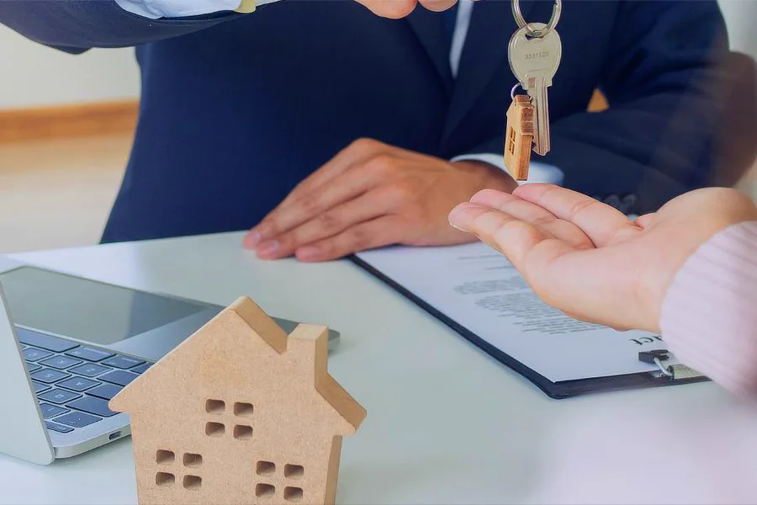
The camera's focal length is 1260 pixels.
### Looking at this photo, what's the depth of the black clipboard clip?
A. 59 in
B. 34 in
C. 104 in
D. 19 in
B

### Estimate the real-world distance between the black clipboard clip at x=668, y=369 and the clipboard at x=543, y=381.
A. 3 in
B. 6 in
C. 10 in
A

